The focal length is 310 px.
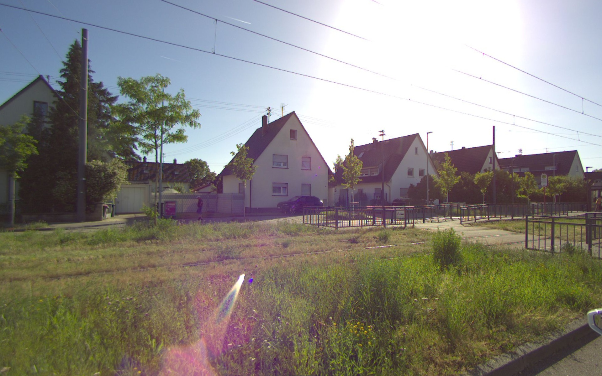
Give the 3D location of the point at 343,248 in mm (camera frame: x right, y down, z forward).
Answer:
(1073, 1494, 8333)

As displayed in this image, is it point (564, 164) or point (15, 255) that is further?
point (564, 164)

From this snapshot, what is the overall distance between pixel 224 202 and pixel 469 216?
22241 millimetres

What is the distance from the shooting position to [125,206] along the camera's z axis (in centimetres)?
2793

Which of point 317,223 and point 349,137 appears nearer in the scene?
point 317,223

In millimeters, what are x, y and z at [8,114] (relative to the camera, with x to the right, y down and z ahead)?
(-19639, -4860, 20567)

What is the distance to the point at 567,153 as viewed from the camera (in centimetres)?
6727

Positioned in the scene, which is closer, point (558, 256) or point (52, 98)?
point (558, 256)

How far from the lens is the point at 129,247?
866 cm

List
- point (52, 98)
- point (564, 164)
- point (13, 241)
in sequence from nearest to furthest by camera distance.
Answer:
point (13, 241) < point (52, 98) < point (564, 164)

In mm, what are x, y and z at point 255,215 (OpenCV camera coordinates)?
(-3657, 1848, 23486)

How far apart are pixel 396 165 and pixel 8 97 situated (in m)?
36.8

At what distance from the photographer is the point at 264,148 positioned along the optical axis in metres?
30.0

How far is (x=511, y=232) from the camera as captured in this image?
1249 centimetres

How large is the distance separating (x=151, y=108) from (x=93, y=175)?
10.5 m

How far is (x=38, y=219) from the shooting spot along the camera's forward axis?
15031 mm

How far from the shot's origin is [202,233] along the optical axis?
34.7ft

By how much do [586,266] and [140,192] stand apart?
101ft

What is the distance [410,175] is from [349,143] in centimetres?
1834

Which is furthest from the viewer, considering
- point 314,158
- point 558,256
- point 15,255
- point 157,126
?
point 314,158

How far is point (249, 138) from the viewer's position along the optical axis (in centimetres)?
3768

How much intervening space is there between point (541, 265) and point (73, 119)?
81.2 feet

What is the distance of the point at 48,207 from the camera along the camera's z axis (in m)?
18.1
